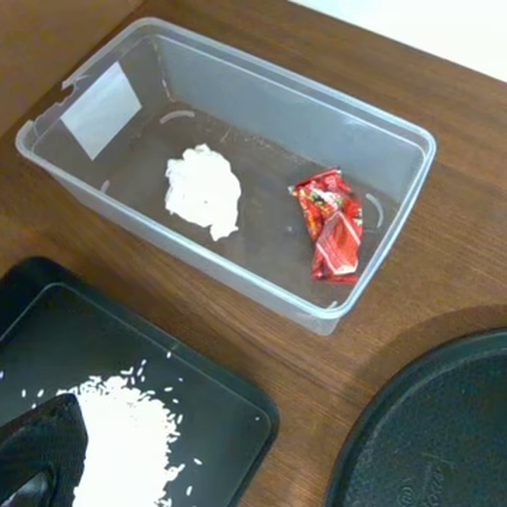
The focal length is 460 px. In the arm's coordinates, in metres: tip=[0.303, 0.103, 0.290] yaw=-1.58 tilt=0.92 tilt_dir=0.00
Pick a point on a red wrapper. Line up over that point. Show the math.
Red wrapper: pixel (330, 203)
Going straight down, the gripper lands at: (310, 463)
Gap right in the picture ≈ 0.015 m
Gap up in the picture ≈ 0.220 m
Picture right, in the arm's axes = (cos(yaw), sin(yaw)) = (cos(-1.58), sin(-1.58)) = (-0.009, -1.000)
Picture up, in the arm's axes = (-sin(yaw), cos(yaw)) = (1.000, -0.009)
Move = gap right × picture right + gap up × picture up = 0.015 × (-0.009, -1.000) + 0.220 × (1.000, -0.009) = (0.220, -0.017) m
Goal = tip + move = (0.303, 0.103) + (0.220, -0.017) = (0.523, 0.086) m
Length of the move = √(0.220² + (-0.017)²) = 0.221 m
Lined up before the move (within 0.02 m)? 0.221 ≥ 0.02, so no
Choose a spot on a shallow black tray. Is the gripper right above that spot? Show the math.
Shallow black tray: pixel (48, 333)
Going straight down, the gripper lands at: (310, 463)
Gap right in the picture ≈ -0.233 m
Gap up in the picture ≈ 0.101 m
Picture right, in the arm's axes = (cos(yaw), sin(yaw)) = (cos(-1.58), sin(-1.58)) = (-0.009, -1.000)
Picture up, in the arm's axes = (-sin(yaw), cos(yaw)) = (1.000, -0.009)
Move = gap right × picture right + gap up × picture up = -0.233 × (-0.009, -1.000) + 0.101 × (1.000, -0.009) = (0.103, 0.232) m
Goal = tip + move = (0.303, 0.103) + (0.103, 0.232) = (0.406, 0.335) m
Length of the move = √(0.103² + 0.232²) = 0.254 m
Lined up (within 0.02 m)? 0.254 ≥ 0.02, so no
